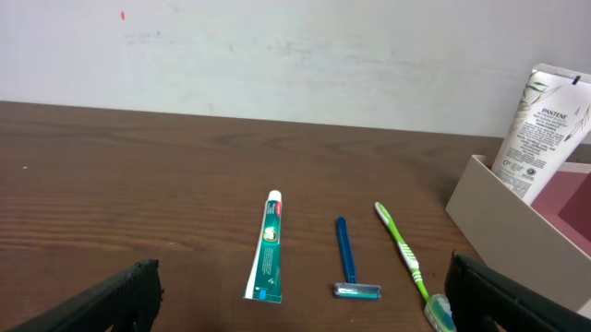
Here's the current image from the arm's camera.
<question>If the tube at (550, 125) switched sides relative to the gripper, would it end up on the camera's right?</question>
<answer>no</answer>
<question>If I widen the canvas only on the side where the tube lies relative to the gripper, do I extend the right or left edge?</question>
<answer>right</answer>
